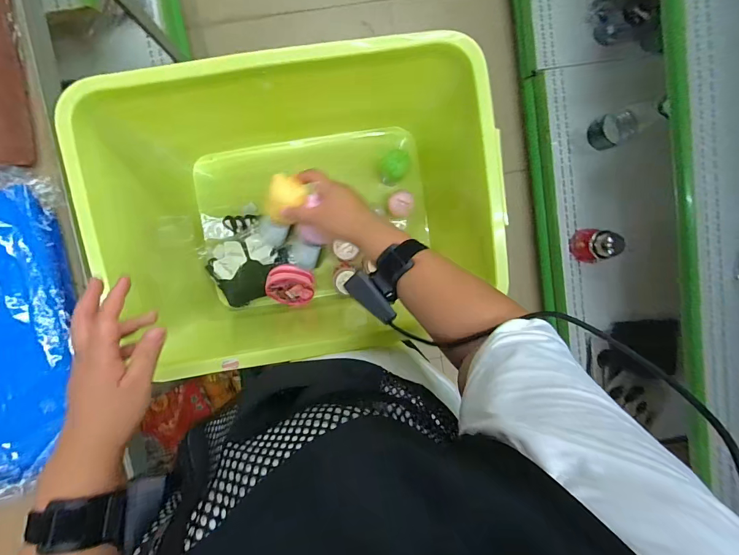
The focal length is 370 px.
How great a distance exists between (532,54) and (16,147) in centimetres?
116.5

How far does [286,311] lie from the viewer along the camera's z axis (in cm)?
74.0

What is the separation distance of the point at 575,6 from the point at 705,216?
0.67 metres

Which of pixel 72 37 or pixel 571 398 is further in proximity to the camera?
pixel 72 37

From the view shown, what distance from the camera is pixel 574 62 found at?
1007 mm

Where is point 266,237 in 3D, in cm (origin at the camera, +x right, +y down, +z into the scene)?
(-19.8, -7.7, 70.3)

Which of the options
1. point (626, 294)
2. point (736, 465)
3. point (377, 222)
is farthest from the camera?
point (626, 294)

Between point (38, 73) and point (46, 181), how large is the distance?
5.73 inches

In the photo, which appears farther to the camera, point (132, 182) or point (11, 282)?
point (132, 182)

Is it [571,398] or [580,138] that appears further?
[580,138]

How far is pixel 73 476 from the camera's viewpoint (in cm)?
29.8

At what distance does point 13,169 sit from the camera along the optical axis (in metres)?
0.47

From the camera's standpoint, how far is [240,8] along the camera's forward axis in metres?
1.17

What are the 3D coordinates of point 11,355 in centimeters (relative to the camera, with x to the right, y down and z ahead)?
(-43.9, 9.6, 45.2)

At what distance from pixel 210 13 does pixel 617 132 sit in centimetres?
121.3

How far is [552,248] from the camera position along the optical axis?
1.12m

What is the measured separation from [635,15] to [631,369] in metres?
0.94

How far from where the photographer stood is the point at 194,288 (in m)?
0.70

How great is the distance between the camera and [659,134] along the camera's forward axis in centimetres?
75.7

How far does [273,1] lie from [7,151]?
41.23 inches

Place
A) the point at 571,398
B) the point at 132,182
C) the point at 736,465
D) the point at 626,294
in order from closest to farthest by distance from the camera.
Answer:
the point at 571,398
the point at 132,182
the point at 736,465
the point at 626,294

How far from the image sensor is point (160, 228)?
641 millimetres

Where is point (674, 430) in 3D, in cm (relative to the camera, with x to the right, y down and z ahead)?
(85.1, 42.8, 102.7)
